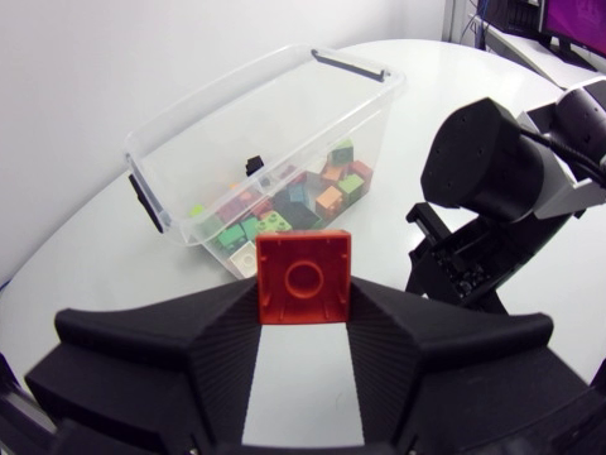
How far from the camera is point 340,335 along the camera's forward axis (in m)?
0.298

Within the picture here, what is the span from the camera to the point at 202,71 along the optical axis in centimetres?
51.9

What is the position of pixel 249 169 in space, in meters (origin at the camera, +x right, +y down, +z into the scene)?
(-0.074, -0.079, 0.384)

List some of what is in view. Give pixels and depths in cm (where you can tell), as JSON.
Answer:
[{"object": "red duplo brick", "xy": [304, 277], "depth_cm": 9.7}, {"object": "clear plastic container", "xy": [208, 101]}]

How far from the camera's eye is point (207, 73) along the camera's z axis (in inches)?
20.86

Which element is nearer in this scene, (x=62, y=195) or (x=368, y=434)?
(x=368, y=434)

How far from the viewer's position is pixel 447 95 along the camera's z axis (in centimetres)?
53.2

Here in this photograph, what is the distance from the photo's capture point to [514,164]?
121 millimetres

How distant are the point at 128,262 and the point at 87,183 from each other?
242mm

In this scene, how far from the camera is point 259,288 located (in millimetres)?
95

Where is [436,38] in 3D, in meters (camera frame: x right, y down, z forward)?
(0.672, -0.929, 1.087)

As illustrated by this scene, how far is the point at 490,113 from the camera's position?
0.113 meters

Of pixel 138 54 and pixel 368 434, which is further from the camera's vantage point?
pixel 138 54

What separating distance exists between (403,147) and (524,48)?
3.236 feet

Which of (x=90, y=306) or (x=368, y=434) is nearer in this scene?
(x=368, y=434)

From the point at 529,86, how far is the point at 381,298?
89.3 centimetres

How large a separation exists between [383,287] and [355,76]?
31.3cm

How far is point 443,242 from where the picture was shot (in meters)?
0.215
